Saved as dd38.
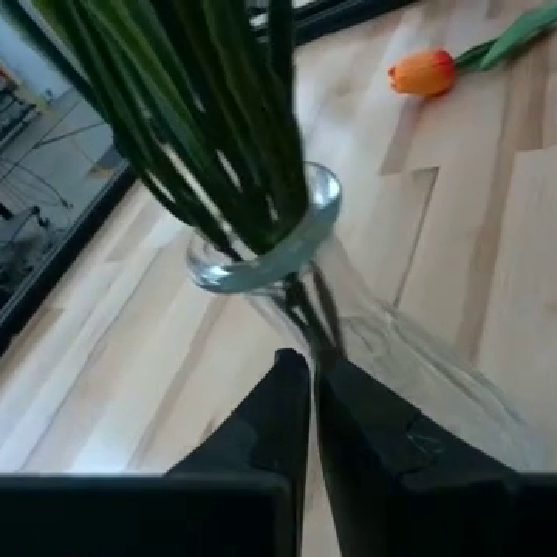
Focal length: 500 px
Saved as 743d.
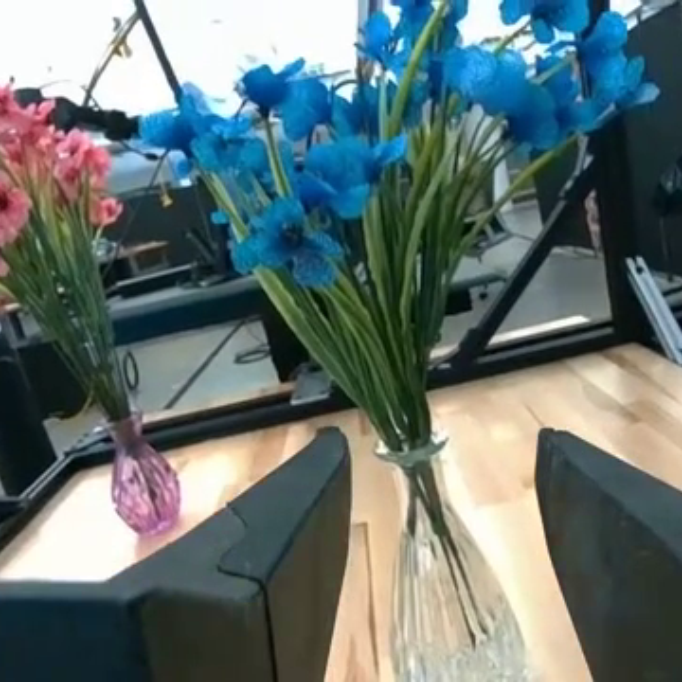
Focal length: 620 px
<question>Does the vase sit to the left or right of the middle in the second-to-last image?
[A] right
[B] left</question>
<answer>A</answer>
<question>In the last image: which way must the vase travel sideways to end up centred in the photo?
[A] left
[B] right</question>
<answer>B</answer>
